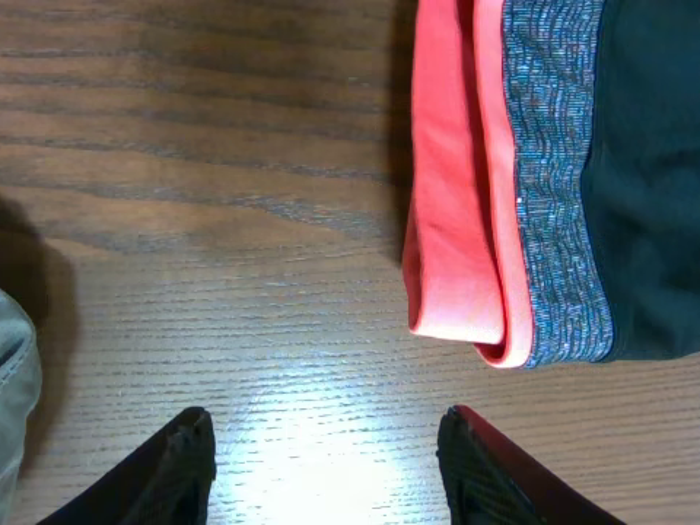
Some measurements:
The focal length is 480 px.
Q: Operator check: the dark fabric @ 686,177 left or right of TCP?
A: right
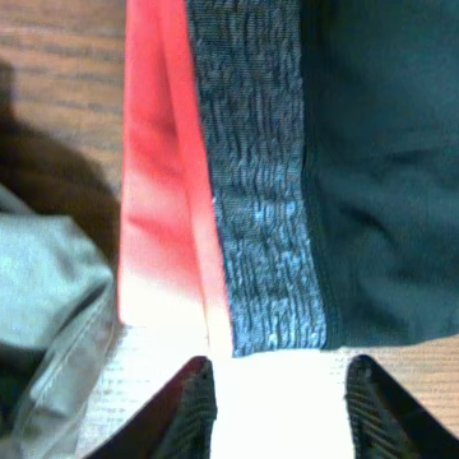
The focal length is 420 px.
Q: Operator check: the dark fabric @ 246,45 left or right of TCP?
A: left
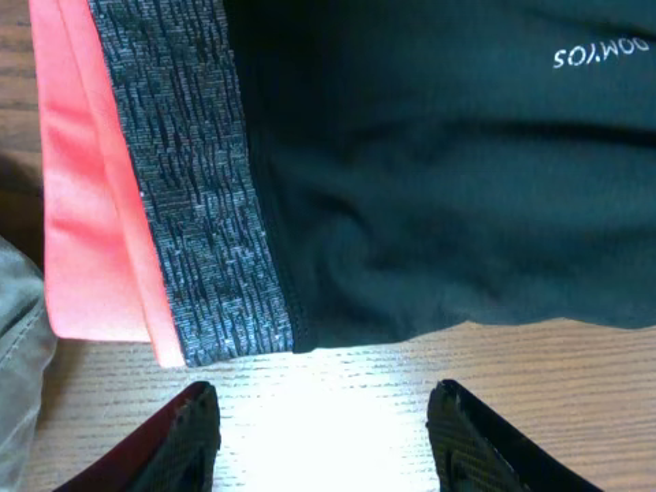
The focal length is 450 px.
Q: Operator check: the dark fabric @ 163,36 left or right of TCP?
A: left
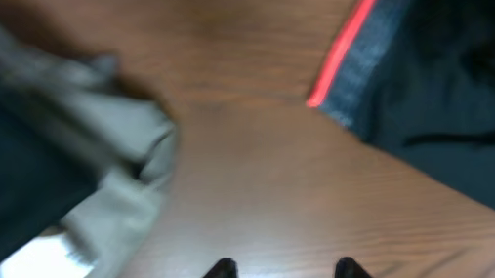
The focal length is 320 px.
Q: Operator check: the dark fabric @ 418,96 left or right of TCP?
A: right
